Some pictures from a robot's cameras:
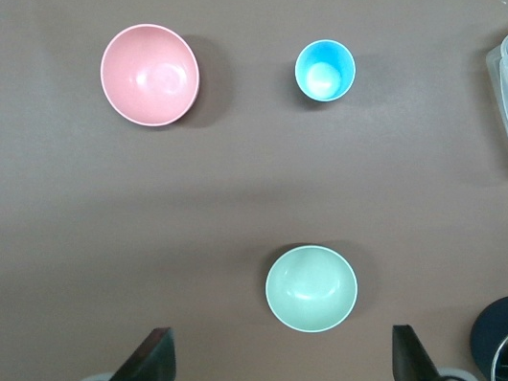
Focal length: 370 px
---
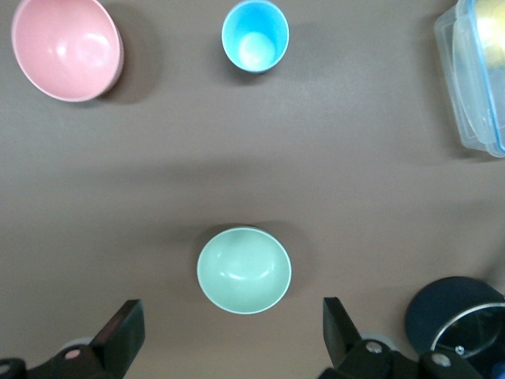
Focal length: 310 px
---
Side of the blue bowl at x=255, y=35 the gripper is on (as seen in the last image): left
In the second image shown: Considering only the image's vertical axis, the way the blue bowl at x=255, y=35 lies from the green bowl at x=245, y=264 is up.
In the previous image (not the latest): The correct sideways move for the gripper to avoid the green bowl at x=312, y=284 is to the left.
